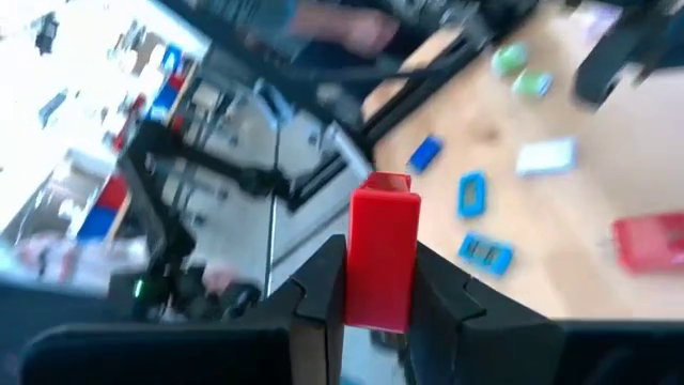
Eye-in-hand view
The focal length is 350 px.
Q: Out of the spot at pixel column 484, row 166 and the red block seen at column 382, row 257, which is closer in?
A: The red block seen at column 382, row 257.
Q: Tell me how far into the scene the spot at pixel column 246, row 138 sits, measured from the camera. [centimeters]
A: 498.0 cm.
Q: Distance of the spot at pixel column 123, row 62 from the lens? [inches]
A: 184.2 in.
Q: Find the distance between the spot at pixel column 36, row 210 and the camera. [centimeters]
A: 383.5 cm.
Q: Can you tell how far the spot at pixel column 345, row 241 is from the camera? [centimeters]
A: 9.9 cm.
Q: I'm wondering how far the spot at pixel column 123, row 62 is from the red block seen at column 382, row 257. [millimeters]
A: 5743 mm.
